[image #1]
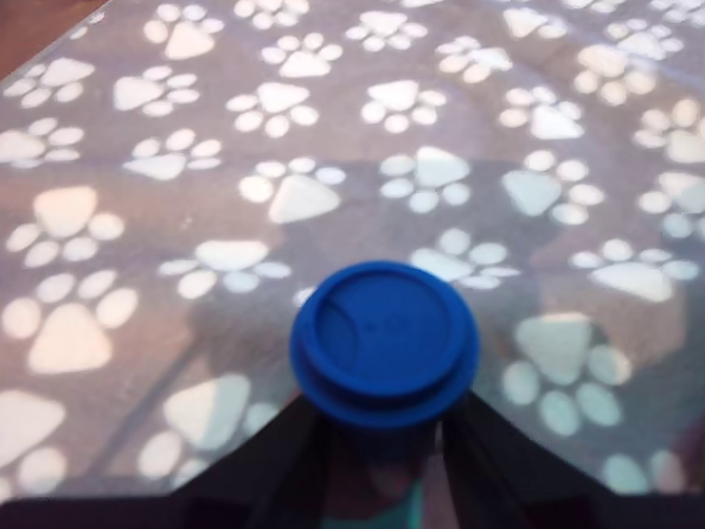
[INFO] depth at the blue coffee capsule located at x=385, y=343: 3.9 in.
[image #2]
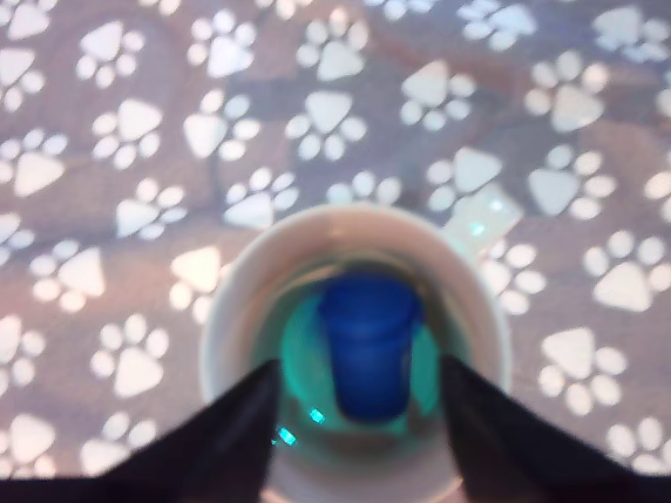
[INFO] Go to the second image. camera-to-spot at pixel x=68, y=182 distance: 9.5 in.
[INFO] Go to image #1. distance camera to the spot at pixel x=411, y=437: 4.0 in.
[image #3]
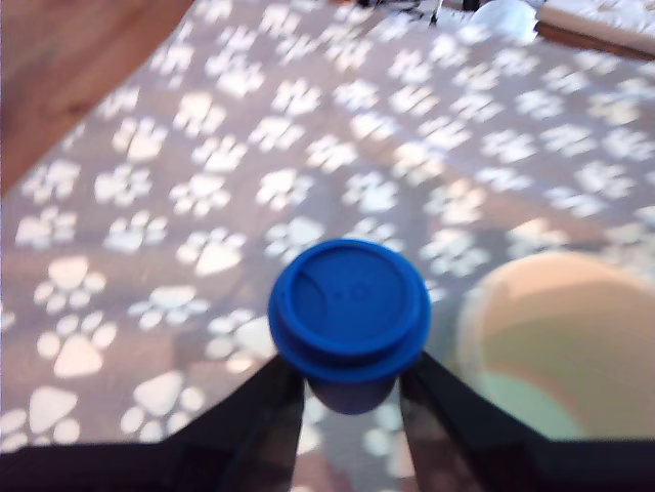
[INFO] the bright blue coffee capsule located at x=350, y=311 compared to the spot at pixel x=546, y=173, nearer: The bright blue coffee capsule located at x=350, y=311.
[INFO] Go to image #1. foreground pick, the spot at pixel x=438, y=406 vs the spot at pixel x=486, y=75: The spot at pixel x=438, y=406.
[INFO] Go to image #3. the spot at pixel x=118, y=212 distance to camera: 10.6 in.
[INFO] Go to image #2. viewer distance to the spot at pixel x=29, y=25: 10.2 in.
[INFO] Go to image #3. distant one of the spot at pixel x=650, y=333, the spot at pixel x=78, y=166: The spot at pixel x=78, y=166.
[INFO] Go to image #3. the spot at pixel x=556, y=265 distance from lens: 6.6 in.
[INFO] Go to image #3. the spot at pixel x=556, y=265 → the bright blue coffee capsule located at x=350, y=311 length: 4.2 in.
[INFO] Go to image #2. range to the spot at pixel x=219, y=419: 3.9 in.
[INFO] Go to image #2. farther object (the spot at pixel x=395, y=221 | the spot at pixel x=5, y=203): The spot at pixel x=5, y=203.
